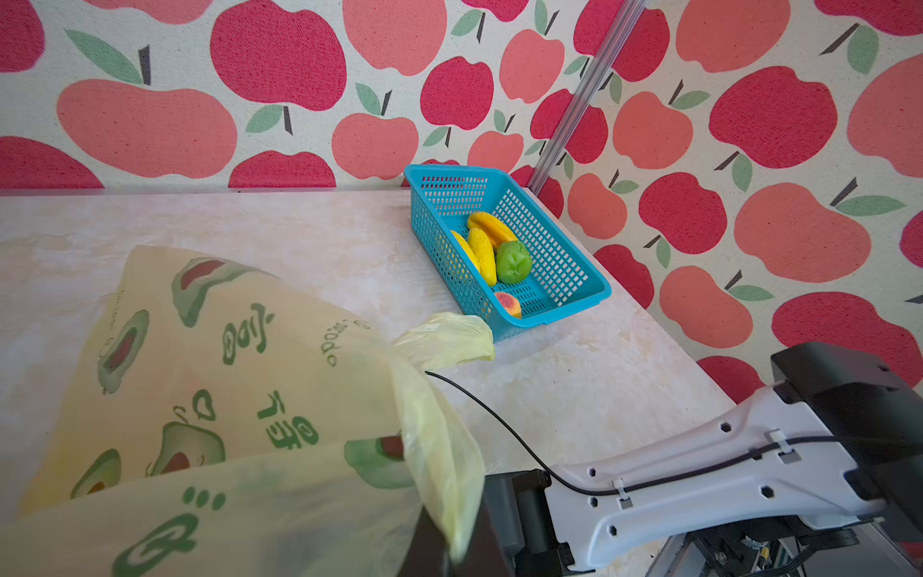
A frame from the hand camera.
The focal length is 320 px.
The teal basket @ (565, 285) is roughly 348 mm across.
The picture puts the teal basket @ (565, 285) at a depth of 605 mm.
